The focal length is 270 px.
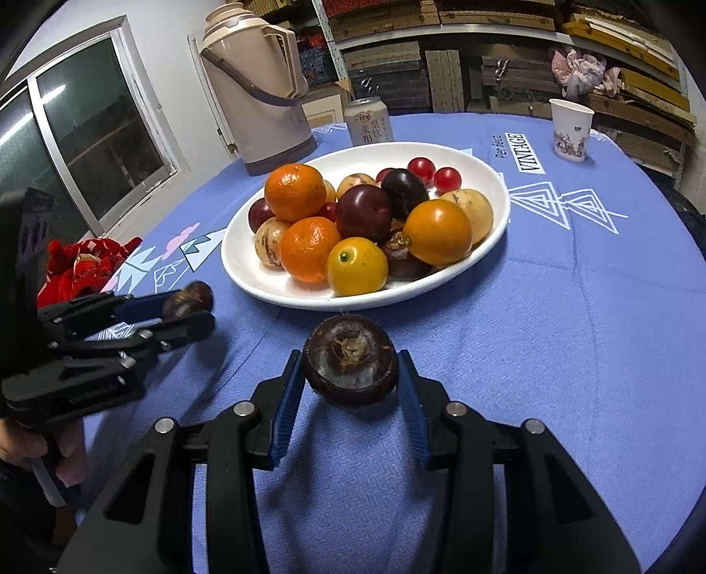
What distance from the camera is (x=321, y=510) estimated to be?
9.8cm

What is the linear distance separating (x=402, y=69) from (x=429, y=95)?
182 mm

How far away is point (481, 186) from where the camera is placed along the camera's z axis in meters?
0.211

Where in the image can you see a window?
(74, 146)

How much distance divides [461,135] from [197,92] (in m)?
1.479

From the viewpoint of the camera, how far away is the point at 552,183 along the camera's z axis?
8.89 inches

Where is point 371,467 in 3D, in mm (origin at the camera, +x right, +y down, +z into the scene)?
(11, 85, 110)

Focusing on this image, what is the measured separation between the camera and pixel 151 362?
4.21 inches

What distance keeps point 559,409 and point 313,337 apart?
0.131 meters

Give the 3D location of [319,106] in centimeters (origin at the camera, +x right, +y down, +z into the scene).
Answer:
(-15.2, -95.1, 116.3)

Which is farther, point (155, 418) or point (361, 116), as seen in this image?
point (361, 116)

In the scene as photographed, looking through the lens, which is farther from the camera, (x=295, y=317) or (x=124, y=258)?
(x=124, y=258)

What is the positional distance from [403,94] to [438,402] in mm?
1423

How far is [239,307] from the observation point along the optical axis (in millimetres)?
215

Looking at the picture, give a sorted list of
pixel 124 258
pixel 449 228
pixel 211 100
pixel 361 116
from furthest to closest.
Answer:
pixel 211 100
pixel 124 258
pixel 361 116
pixel 449 228

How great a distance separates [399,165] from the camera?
11.43 inches

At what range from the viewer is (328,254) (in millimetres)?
171

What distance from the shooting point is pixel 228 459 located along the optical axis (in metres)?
0.054
